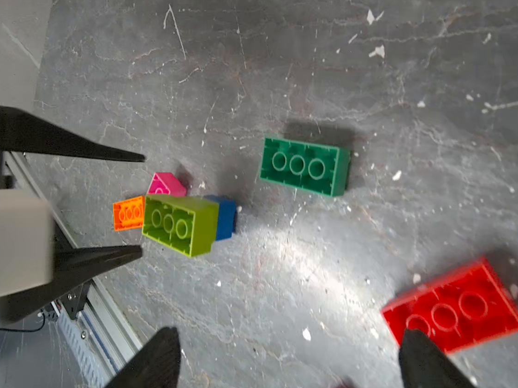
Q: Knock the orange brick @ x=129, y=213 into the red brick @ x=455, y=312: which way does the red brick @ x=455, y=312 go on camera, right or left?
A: Right.
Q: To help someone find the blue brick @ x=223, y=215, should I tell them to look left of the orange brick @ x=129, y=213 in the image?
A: No.
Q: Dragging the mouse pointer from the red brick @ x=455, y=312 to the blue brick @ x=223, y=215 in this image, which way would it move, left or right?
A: Left.
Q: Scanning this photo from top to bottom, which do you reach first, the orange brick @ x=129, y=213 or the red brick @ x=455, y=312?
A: The orange brick.
